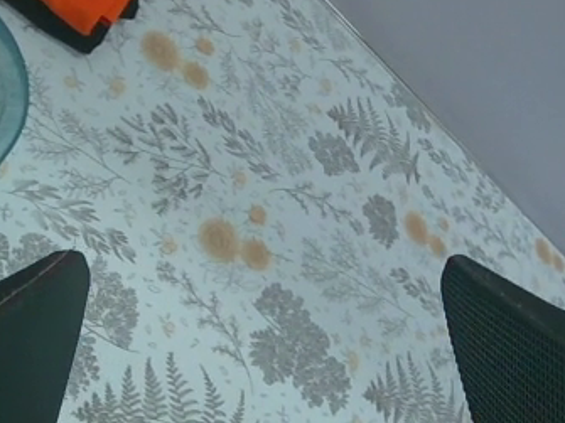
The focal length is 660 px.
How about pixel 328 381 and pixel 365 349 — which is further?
pixel 365 349

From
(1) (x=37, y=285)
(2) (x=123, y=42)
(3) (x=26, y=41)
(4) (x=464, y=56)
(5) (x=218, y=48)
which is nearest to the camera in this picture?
(1) (x=37, y=285)

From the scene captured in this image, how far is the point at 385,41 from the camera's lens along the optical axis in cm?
83.8

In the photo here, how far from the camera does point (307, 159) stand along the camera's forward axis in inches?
26.84

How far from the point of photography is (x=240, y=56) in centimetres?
66.3

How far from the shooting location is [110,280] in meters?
0.490

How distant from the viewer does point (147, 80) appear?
574mm

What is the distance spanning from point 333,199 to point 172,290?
0.227 meters

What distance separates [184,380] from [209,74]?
286mm

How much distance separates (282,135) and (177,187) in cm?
15.1

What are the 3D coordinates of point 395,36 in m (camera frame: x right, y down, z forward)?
(0.142, -0.221, 0.829)

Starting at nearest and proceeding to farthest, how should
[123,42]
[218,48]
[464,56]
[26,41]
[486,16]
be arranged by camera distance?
[26,41]
[123,42]
[218,48]
[486,16]
[464,56]

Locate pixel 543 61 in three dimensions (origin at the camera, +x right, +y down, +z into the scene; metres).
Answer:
(0.313, -0.180, 0.791)

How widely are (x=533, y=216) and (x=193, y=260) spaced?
0.620 meters

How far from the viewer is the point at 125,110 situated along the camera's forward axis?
0.548 metres

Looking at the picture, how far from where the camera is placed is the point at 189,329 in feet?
1.717

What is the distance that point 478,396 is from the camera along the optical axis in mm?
126

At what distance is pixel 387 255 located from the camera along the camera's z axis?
2.348 feet

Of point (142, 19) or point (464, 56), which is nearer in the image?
point (142, 19)

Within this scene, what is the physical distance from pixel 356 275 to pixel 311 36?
0.281 m

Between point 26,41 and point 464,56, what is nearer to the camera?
point 26,41

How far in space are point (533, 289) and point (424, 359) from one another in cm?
28.5

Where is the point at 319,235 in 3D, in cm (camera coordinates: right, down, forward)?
(3.6, 2.3, 65.7)
